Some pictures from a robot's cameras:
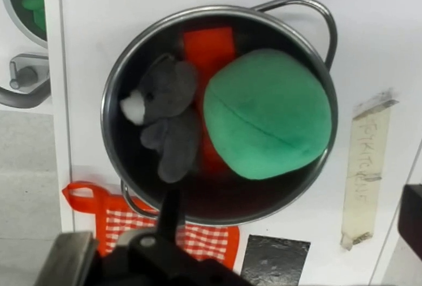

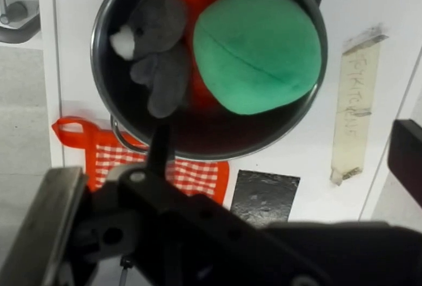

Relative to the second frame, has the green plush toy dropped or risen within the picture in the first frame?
Dropped

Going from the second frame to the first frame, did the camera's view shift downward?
No

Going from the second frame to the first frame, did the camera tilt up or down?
Up

